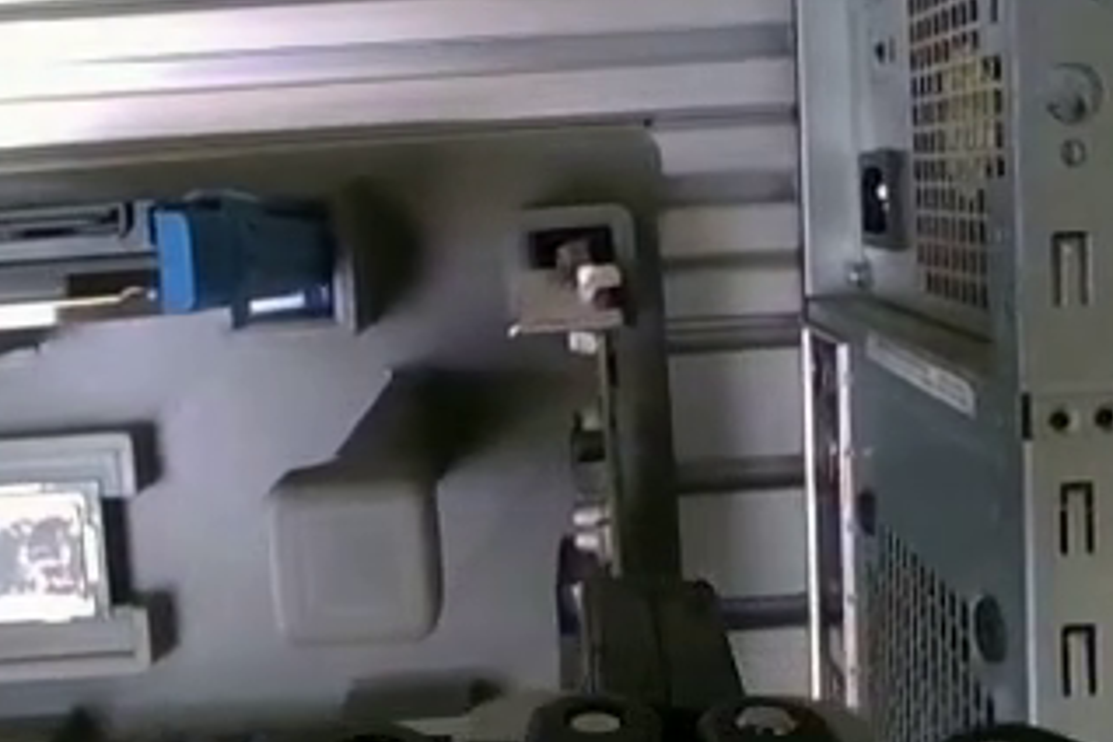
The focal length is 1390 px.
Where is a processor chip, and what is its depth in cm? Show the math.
Pixel: (33, 537)
Edges: (38, 488), (38, 624)
Size in pixels = 624 - 488 = 136 px
Actual size ≈ 3.6 cm
Depth = focal length * actual size / size in pixels = 1390 * 3.6 / 136 = 36.8 cm
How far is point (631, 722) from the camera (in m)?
0.117
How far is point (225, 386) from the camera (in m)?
0.371
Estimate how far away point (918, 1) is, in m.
0.303
